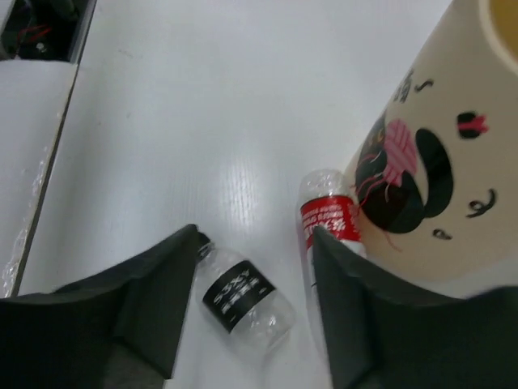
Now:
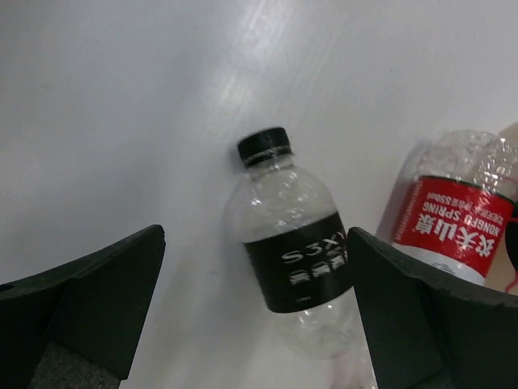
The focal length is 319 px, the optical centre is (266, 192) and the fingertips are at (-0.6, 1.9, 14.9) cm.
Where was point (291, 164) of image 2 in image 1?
[213, 248]
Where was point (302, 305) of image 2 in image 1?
[233, 323]
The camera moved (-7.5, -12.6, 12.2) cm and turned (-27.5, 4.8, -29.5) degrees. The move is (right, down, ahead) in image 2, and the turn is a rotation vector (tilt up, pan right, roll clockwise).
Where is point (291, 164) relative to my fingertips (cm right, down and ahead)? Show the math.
In image 1: (213, 248)
Lens distortion: small
With the camera's turn undone = (213, 248) rotated by (27.5, -4.8, 29.5) degrees = (201, 53)
Shift in y = 53 - 164 = -111 px
Pixels from centre = 53 - 192 = -139 px
Depth = (focal length * move down - pixels from centre * move ahead) / shift = (319 * (-12.6) - (-139) * 12.2) / (-111) = (-4019.4 - (-1695.8)) / (-111) = -2323.6 / (-111) = 20.9 cm
Right of the camera = (x - centre x) * depth / focal length = (291 - 266) * 20.9 / 319 = 1.6 cm
Down from the camera = (y - centre y) * depth / focal length = (164 - 192) * 20.9 / 319 = -1.8 cm
From the fingertips = (right, down, depth) - fingertips = (1.6, -1.8, 20.9) - (-0.6, 1.9, 14.9) = (2.2, -3.7, 6.0) cm
Between the fingers? no
